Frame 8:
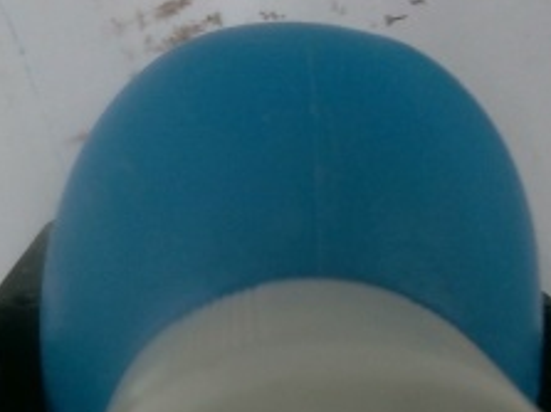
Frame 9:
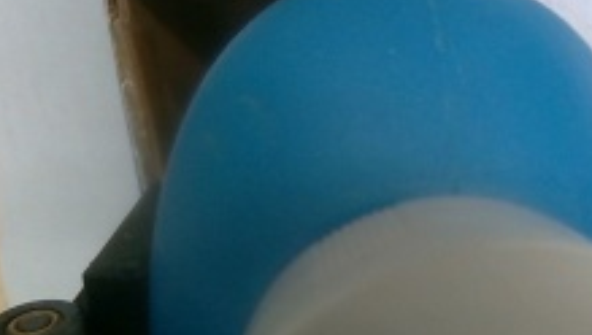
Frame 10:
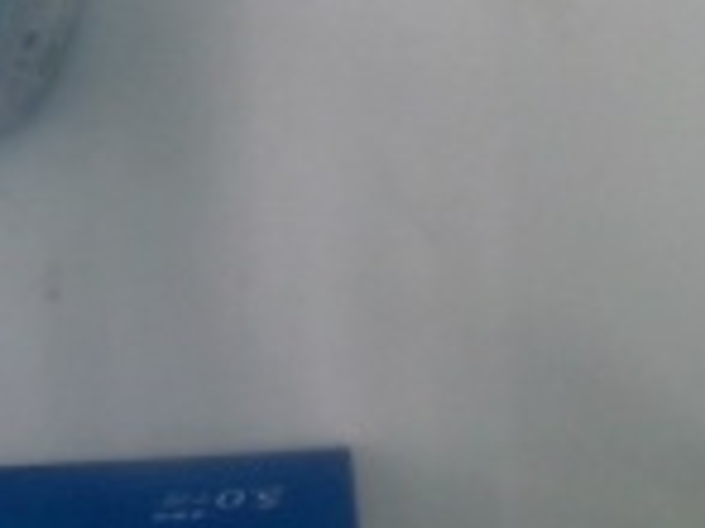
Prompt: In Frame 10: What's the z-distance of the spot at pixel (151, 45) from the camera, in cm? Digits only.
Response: 26.3

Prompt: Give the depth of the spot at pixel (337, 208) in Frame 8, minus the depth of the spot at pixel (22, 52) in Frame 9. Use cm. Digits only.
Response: -23.7

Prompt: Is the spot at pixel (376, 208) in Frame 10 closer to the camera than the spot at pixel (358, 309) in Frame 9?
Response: No.

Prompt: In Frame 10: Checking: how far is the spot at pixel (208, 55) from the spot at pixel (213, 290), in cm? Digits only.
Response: 6.3

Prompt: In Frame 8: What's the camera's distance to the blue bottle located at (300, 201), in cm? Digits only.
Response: 8.3

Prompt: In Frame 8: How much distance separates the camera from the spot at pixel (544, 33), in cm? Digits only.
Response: 19.9

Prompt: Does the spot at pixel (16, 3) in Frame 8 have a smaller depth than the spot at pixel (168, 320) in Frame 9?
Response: No.

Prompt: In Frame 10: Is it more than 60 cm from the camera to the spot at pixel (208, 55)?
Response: No.

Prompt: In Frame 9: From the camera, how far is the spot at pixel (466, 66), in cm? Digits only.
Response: 8.5

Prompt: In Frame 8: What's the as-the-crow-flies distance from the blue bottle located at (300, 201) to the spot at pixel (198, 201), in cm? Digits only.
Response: 1.5

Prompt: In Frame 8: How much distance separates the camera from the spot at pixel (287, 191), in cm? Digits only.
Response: 8.3

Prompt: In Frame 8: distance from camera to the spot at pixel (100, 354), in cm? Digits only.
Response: 7.9

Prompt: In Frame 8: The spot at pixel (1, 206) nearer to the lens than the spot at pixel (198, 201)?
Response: No.

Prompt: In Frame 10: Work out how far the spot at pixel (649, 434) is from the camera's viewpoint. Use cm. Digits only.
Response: 29.9

